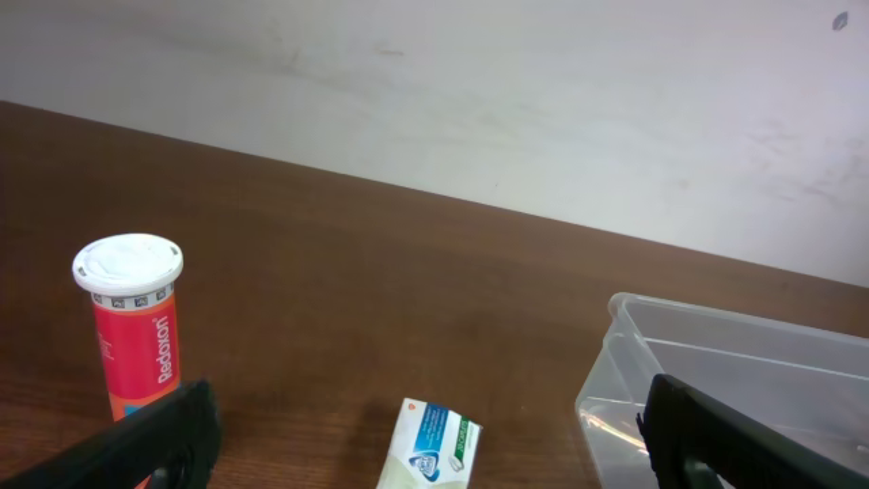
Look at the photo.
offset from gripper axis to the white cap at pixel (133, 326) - left: 11.2 cm, then down: 2.7 cm
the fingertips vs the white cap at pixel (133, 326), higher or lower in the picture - lower
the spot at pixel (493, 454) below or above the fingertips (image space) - below
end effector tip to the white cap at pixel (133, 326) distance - 13.1 cm
